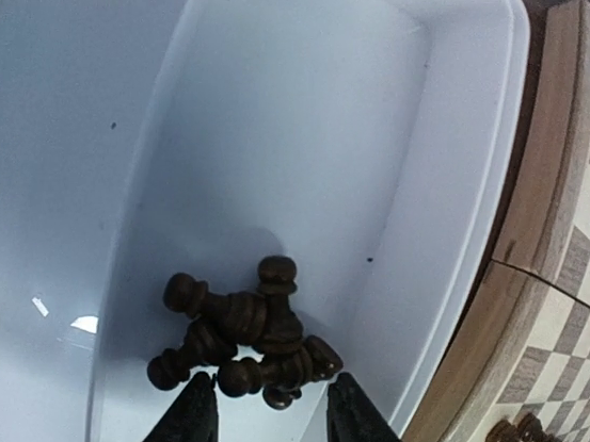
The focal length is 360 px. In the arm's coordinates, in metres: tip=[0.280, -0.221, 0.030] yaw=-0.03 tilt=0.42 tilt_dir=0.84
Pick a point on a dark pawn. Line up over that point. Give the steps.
Dark pawn: pixel (203, 348)
Going straight down, the gripper lands at: (271, 386)
Error right in the image ≈ -0.018 m
Error up in the image ≈ 0.012 m
Image right, in the arm's axes = (cos(yaw), sin(yaw)) = (cos(-0.03), sin(-0.03)) = (1.000, -0.030)
Image up, in the arm's axes = (-sin(yaw), cos(yaw)) = (0.030, 1.000)
Move = error right × image right + error up × image up = -0.018 × (1.000, -0.030) + 0.012 × (0.030, 1.000) = (-0.018, 0.013) m
New position = tip + move = (0.280, -0.221) + (-0.018, 0.013) = (0.262, -0.208) m
Distance to move = √((-0.018)² + 0.013²) = 0.022 m
Lined up already (within 0.02 m)? 0.022 ≥ 0.02, so no
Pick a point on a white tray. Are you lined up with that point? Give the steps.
White tray: pixel (148, 109)
Going straight down, the gripper lands at: (271, 386)
Error right in the image ≈ -0.031 m
Error up in the image ≈ 0.078 m
Image right, in the arm's axes = (cos(yaw), sin(yaw)) = (cos(-0.03), sin(-0.03)) = (1.000, -0.030)
Image up, in the arm's axes = (-sin(yaw), cos(yaw)) = (0.030, 1.000)
Move = error right × image right + error up × image up = -0.031 × (1.000, -0.030) + 0.078 × (0.030, 1.000) = (-0.029, 0.079) m
New position = tip + move = (0.280, -0.221) + (-0.029, 0.079) = (0.251, -0.142) m
Distance to move = √((-0.029)² + 0.079²) = 0.084 m
Lined up (within 0.02 m)? 0.084 ≥ 0.02, so no
